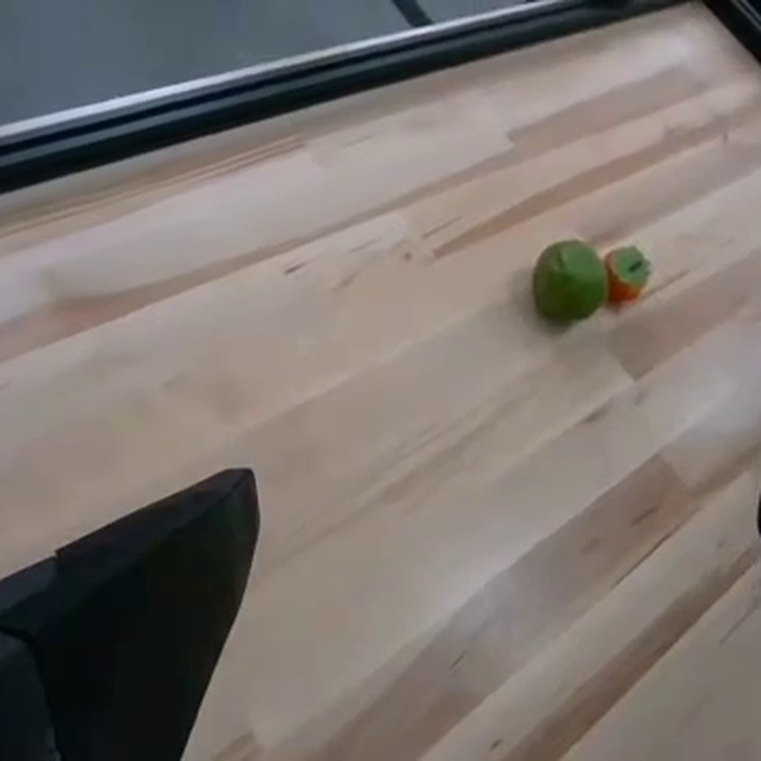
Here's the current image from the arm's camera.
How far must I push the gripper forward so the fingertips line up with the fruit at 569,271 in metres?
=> Approximately 0.319 m
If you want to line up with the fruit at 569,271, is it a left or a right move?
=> Right
